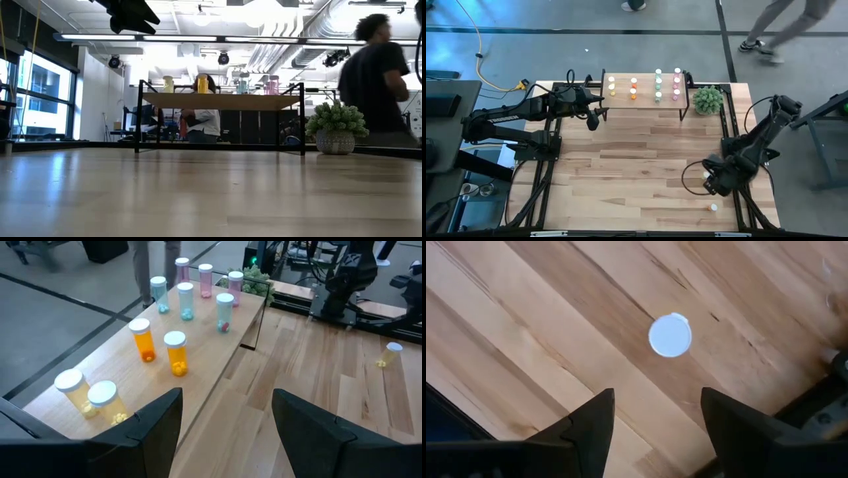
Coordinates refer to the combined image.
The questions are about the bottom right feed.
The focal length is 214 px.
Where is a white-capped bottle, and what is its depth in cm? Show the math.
Pixel: (670, 335)
Opposite edges: (650, 343), (690, 328)
Size in pixels = √((690 − 650)² + (343 − 328)²) = 43 px
Real size ≈ 2.6 cm
Distance from the camera = focal length × real size / size in pixels = 214 × 2.6 / 43 = 12.9 cm
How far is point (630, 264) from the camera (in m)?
0.181
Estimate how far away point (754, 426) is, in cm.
6.5
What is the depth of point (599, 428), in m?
0.077
